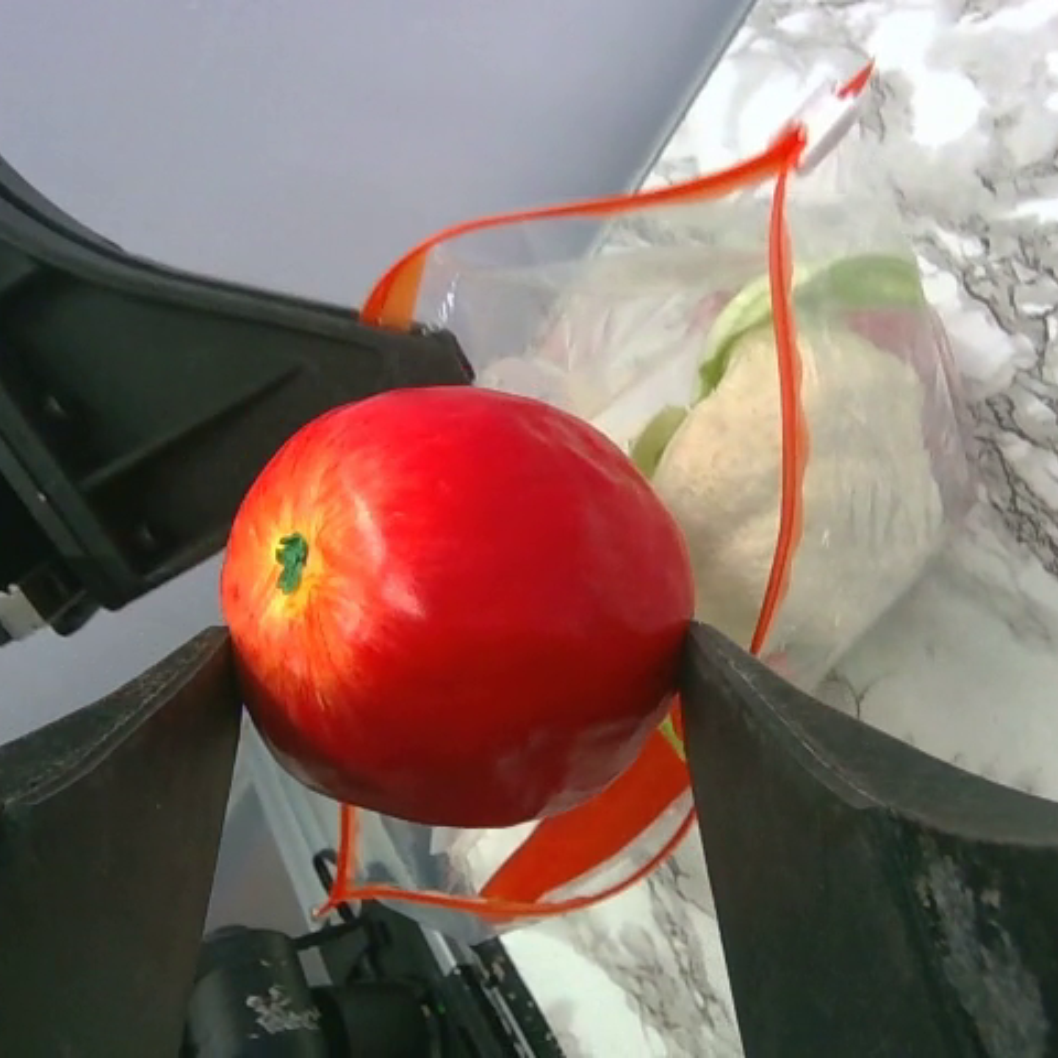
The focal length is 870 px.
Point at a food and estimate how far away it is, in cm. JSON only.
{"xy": [459, 574], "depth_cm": 11.6}
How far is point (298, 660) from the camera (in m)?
0.120
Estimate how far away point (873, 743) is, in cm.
9.0
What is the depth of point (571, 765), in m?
0.127
